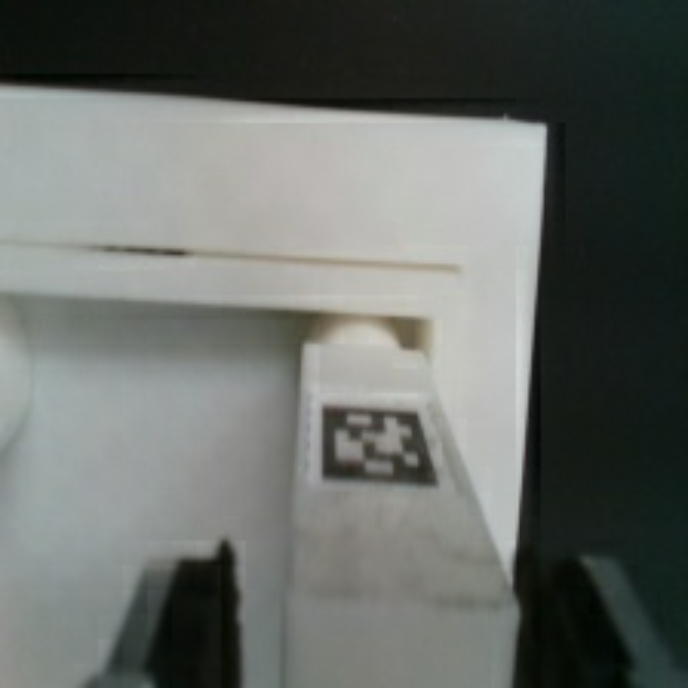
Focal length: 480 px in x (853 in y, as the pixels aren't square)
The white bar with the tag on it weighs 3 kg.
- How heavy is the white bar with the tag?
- The white bar weighs 3 kg.
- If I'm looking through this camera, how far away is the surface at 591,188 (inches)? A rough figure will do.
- ~6 in
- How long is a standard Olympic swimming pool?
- 50 metres
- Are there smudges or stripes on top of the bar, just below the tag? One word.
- Smudges
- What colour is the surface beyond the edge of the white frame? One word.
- Black
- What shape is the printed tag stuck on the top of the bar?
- The tag is roughly square.
